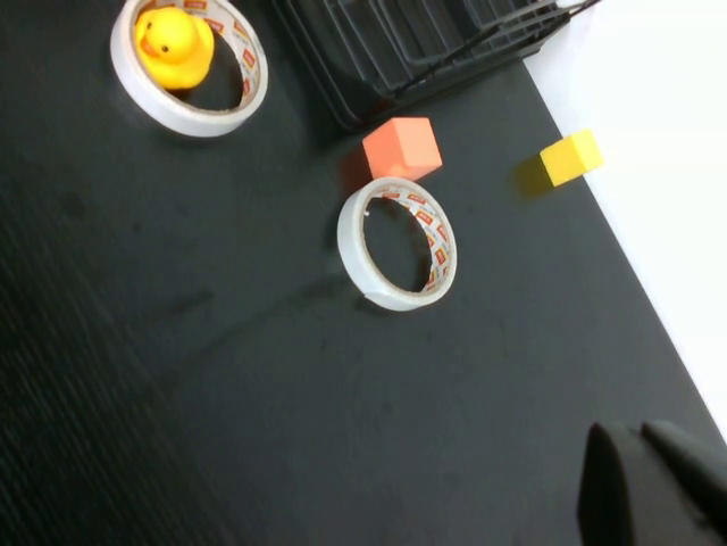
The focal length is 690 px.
Which one is deeper in the image, the surface at (x=106, y=302) or the surface at (x=628, y=496)? Use a full sentence.
Of the surface at (x=628, y=496) and the surface at (x=106, y=302), the more distant from the viewpoint is the surface at (x=106, y=302).
Which one is deeper in the image, the surface at (x=386, y=145) or the surface at (x=103, y=212)? Use a full sentence.
Between the surface at (x=386, y=145) and the surface at (x=103, y=212), the one that lies farther from the camera is the surface at (x=386, y=145).
Would you say the surface at (x=165, y=24) sits under 16 centimetres away from the camera?
no
What's the range from the camera to the surface at (x=191, y=57), in cm? Round it. Use a full sentence.
The surface at (x=191, y=57) lies at roughly 40 centimetres from the camera.
Looking at this photo, what's the depth of the surface at (x=152, y=356), in cm? Round it. Use a full sentence.
The distance between the lens and the surface at (x=152, y=356) is 36 centimetres.
what's the real distance the surface at (x=628, y=496) to the surface at (x=103, y=212)
[cm] Round it. Use a full sentence.
A straight line from the surface at (x=628, y=496) to the surface at (x=103, y=212) would be 34 centimetres long.
what's the real distance the surface at (x=106, y=302) to the surface at (x=386, y=145)
[cm] Round it. Use a full sentence.
The segment joining the surface at (x=106, y=302) and the surface at (x=386, y=145) has a length of 22 centimetres.
What is the distance between the surface at (x=152, y=356) and the surface at (x=191, y=57), measured point to point, in cm? Round it. Use a full sentence.
The distance separating the surface at (x=152, y=356) and the surface at (x=191, y=57) is roughly 17 centimetres.
